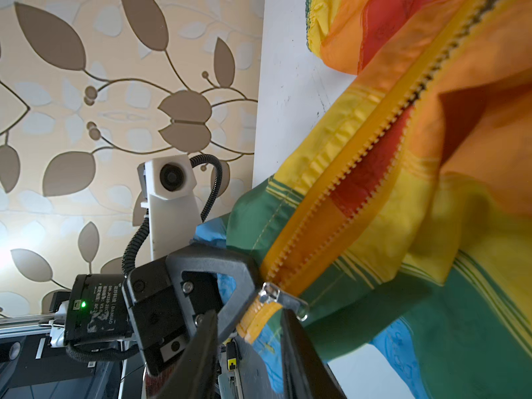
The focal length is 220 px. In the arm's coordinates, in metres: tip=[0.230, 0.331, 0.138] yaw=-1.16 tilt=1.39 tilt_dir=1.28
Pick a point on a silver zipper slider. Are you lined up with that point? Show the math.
Silver zipper slider: at (271, 294)
Where the gripper would land, going straight down: (470, 301)
Error right in the picture ~ -0.017 m
Error up in the picture ~ 0.006 m
Picture right, in the arm's axes = (cos(yaw), sin(yaw)) = (cos(-1.16), sin(-1.16)) = (0.399, -0.917)
Picture up, in the arm's axes = (-sin(yaw), cos(yaw)) = (0.917, 0.399)
Move = error right * picture right + error up * picture up = -0.017 * (0.399, -0.917) + 0.006 * (0.917, 0.399) = (-0.001, 0.018) m
Goal = tip + move = (0.230, 0.331) + (-0.001, 0.018) = (0.229, 0.349) m
Distance to move = sqrt((-0.001)**2 + 0.018**2) = 0.018 m
Lined up (within 0.02 m)? 0.018 < 0.02, so yes
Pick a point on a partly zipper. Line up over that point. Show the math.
Partly zipper: at (406, 92)
Where the gripper would land, going straight down: (470, 301)
Error right in the picture ~ 0.035 m, after correcting for the viewing angle (in raw pixels, the point is left of the landing spot)
Error up in the picture ~ 0.090 m
Picture right, in the arm's axes = (cos(yaw), sin(yaw)) = (cos(-1.16), sin(-1.16)) = (0.399, -0.917)
Picture up, in the arm's axes = (-sin(yaw), cos(yaw)) = (0.917, 0.399)
Move = error right * picture right + error up * picture up = 0.035 * (0.399, -0.917) + 0.090 * (0.917, 0.399) = (0.096, 0.004) m
Goal = tip + move = (0.230, 0.331) + (0.096, 0.004) = (0.326, 0.335) m
Distance to move = sqrt(0.096**2 + 0.004**2) = 0.096 m
Already lined up (within 0.02 m)? 0.096 >= 0.02, so no
